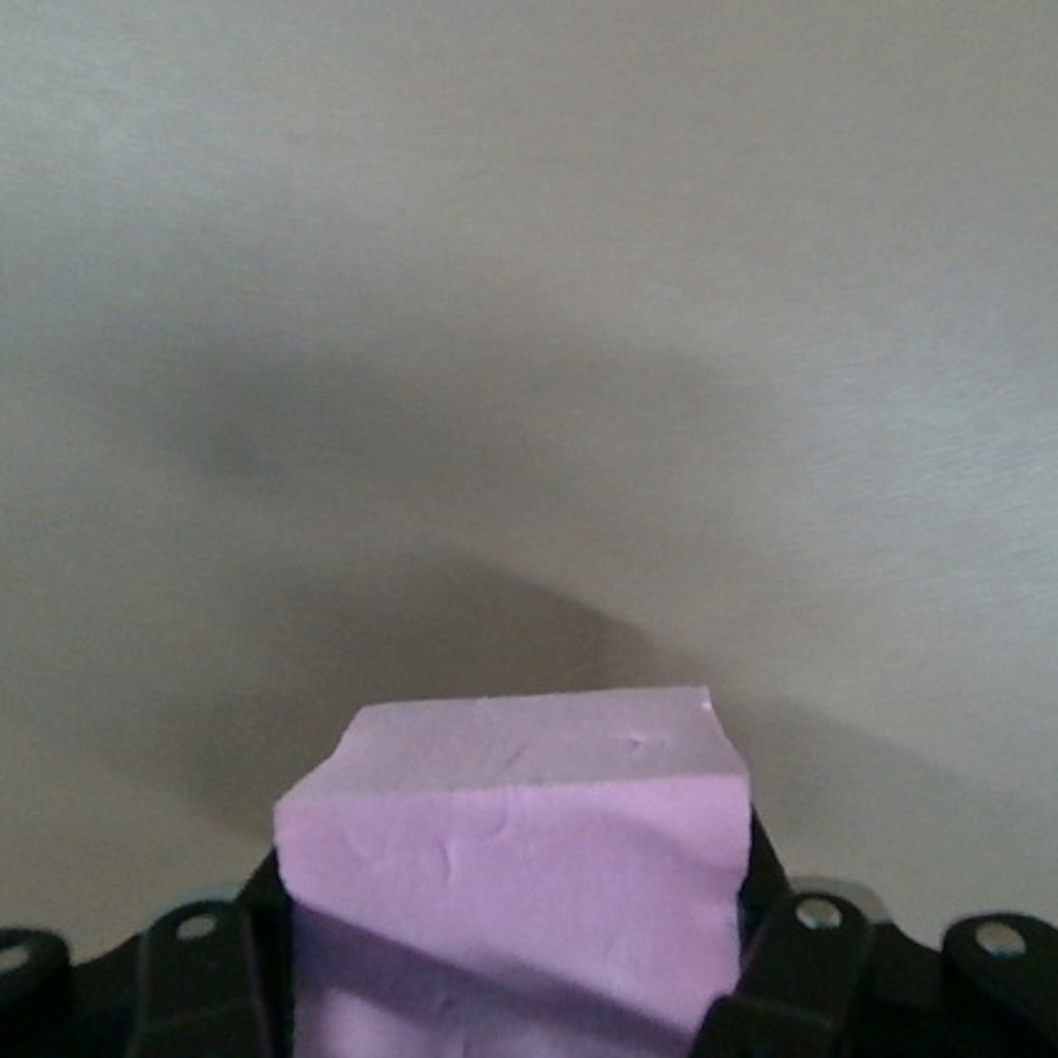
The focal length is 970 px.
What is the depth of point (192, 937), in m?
0.11
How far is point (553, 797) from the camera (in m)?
0.13
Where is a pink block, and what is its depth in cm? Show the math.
Pixel: (516, 870)
Edge pixels: (282, 872), (743, 872)
Apparent size = 743 − 282 = 461 px
Physical size ≈ 5.9 cm
Distance = focal length × physical size ÷ apparent size = 970 × 5.9 ÷ 461 = 12.4 cm
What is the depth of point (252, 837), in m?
0.22
